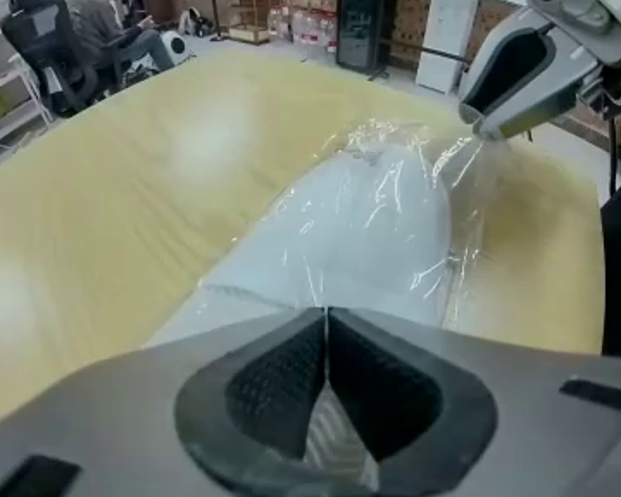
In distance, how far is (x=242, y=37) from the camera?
8.264ft

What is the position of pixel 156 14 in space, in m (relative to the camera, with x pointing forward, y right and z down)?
(2.989, -2.812, -3.851)

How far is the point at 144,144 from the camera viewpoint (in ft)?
0.756

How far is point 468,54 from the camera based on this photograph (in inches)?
61.02

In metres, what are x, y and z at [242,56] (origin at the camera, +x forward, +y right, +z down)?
(0.357, -0.122, -0.319)

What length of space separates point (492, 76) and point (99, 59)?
1.885m

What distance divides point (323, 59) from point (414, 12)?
0.975 meters

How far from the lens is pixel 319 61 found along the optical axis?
2.088 metres

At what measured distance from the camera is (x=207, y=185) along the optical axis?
0.645 ft

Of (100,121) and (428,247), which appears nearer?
(428,247)

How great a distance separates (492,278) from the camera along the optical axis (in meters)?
0.145

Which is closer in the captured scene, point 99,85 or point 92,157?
point 92,157

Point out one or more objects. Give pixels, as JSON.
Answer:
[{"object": "bag", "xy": [459, 176]}, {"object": "shoe", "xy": [347, 235]}]

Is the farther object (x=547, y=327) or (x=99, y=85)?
(x=99, y=85)

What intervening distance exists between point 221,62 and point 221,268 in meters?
0.371

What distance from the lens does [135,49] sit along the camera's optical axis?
4.119ft

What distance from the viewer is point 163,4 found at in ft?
9.619
